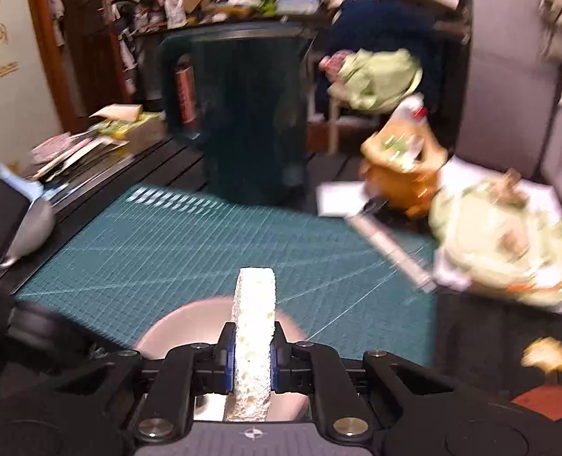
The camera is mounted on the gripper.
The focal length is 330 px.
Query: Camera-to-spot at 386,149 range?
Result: roughly 0.382 meters
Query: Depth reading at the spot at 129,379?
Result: roughly 0.069 meters
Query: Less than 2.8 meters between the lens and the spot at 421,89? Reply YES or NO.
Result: YES
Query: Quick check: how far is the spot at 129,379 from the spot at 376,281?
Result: roughly 0.285 meters
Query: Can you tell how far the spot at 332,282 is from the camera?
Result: roughly 0.322 meters
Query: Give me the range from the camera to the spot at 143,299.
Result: roughly 0.307 meters
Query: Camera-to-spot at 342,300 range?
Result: roughly 0.302 meters
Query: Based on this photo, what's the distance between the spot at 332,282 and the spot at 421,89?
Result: roughly 1.116 meters
